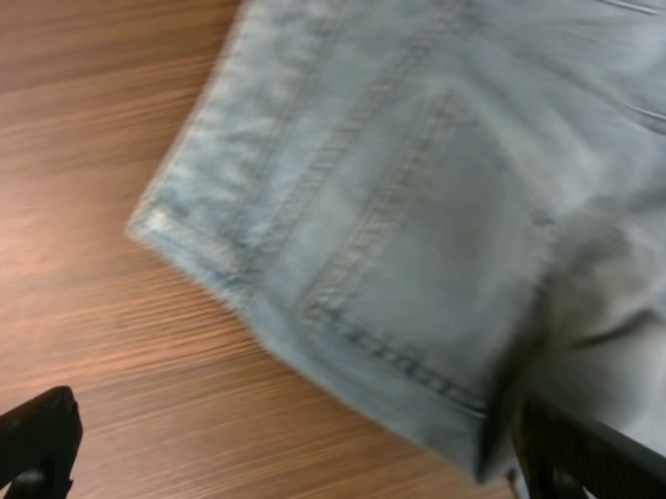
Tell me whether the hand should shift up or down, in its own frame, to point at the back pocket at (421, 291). down
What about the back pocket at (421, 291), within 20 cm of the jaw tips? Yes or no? yes
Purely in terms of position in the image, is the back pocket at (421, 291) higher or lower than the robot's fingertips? higher
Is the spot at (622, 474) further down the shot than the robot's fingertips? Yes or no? yes
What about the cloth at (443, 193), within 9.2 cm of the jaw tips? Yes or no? no
